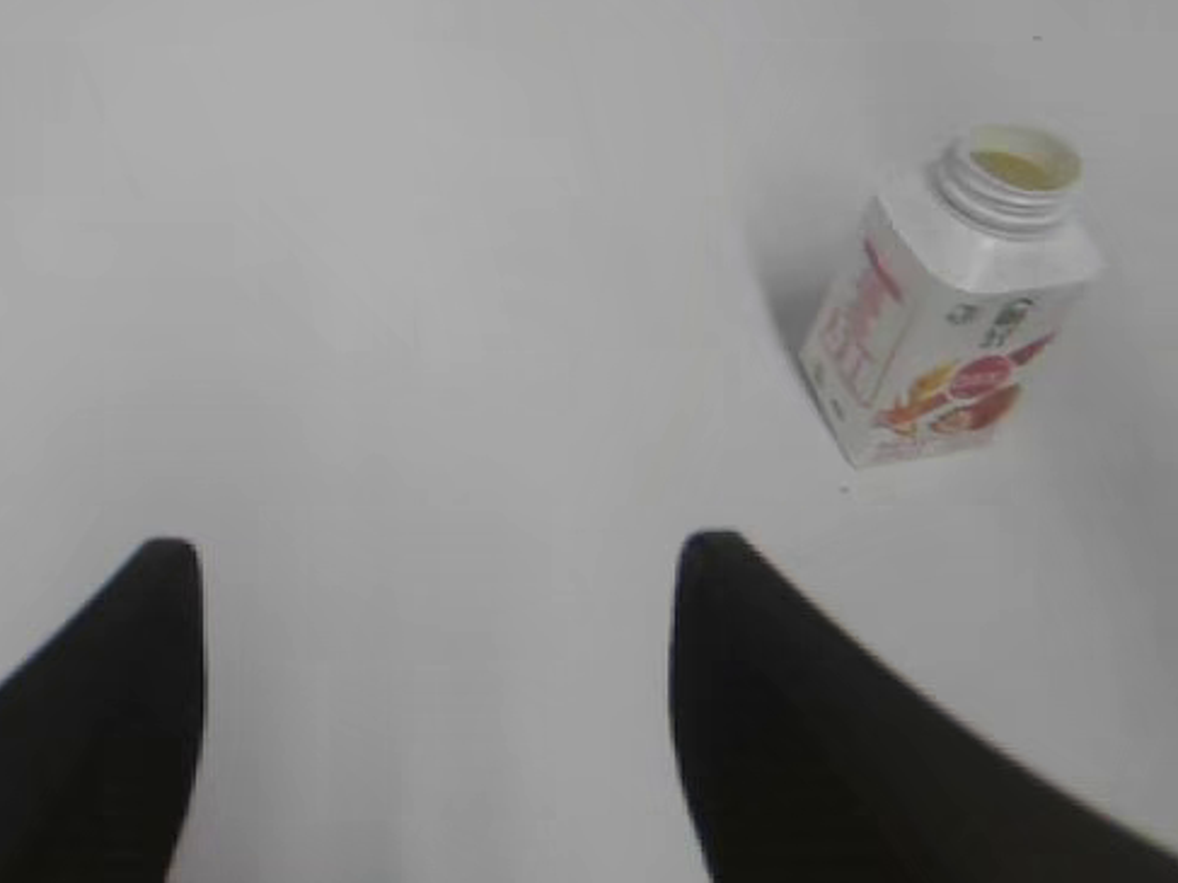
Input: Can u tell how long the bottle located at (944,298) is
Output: about 12.2 centimetres
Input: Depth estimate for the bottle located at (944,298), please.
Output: about 35.3 centimetres
